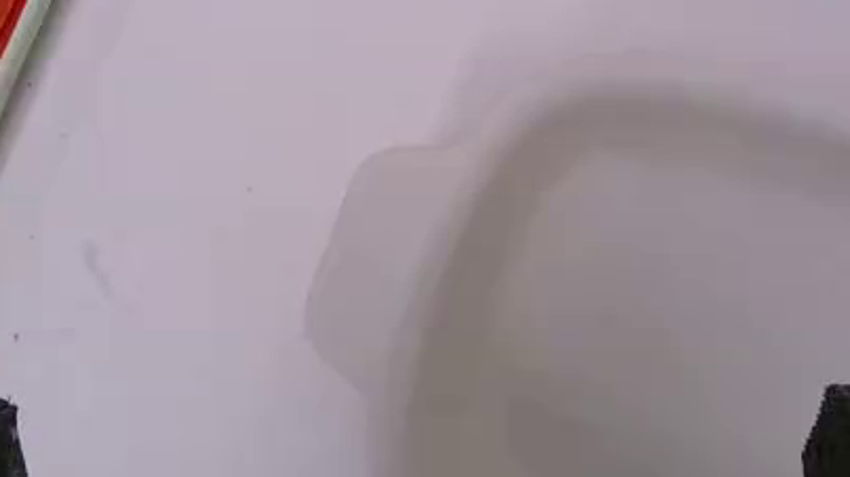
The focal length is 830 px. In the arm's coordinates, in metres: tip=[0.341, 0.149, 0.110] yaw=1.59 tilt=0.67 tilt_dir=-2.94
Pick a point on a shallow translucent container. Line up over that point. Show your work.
Shallow translucent container: pixel (665, 317)
Where the gripper would land: (495, 360)
Offset right in the picture ≈ 0.047 m
Offset up in the picture ≈ 0.011 m
Picture right, in the arm's axes = (cos(yaw), sin(yaw)) = (cos(1.59), sin(1.59)) = (-0.019, 1.000)
Picture up, in the arm's axes = (-sin(yaw), cos(yaw)) = (-1.000, -0.019)
Move = offset right * picture right + offset up * picture up = 0.047 * (-0.019, 1.000) + 0.011 * (-1.000, -0.019) = (-0.012, 0.047) m
Target = tip + move = (0.341, 0.149) + (-0.012, 0.047) = (0.329, 0.196) m
Length of the move = sqrt((-0.012)^2 + 0.047^2) = 0.049 m
Lined up already (within 0.02 m)? 0.049 >= 0.02, so no
